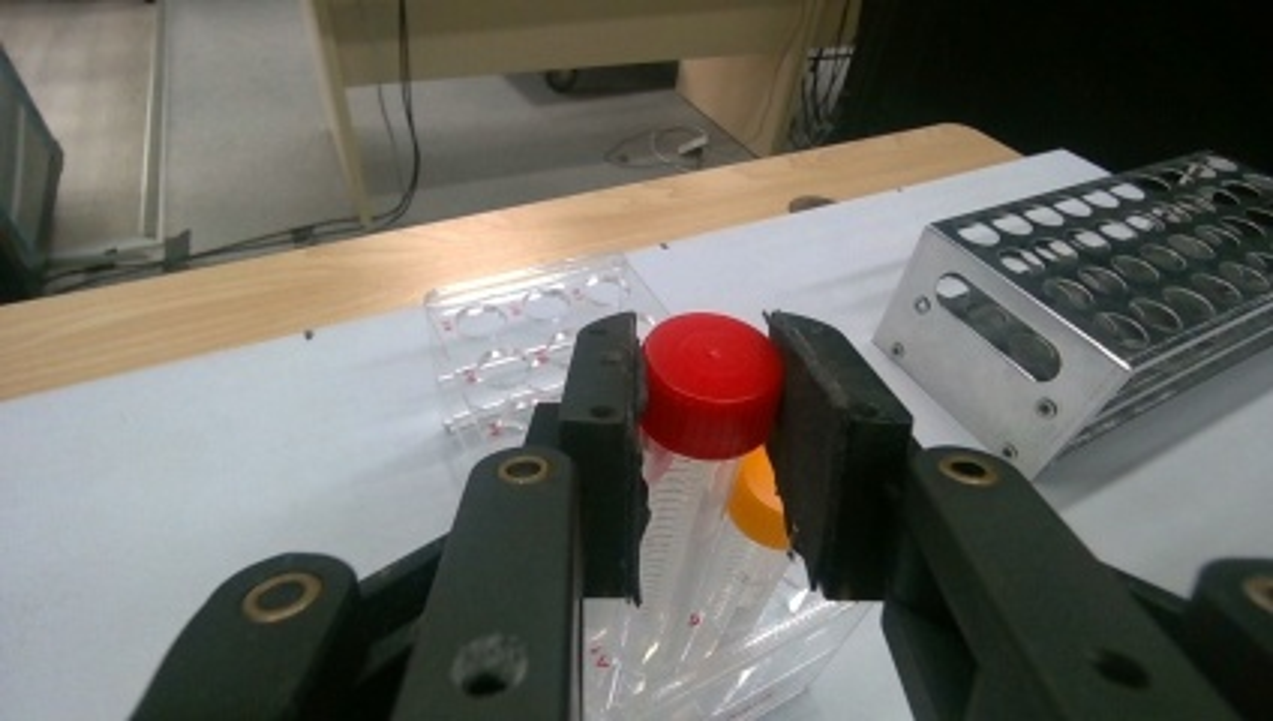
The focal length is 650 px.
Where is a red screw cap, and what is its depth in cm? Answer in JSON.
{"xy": [728, 404], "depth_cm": 9.3}
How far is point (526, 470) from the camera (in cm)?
7.2
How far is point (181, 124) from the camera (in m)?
1.855
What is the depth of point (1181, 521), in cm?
27.8
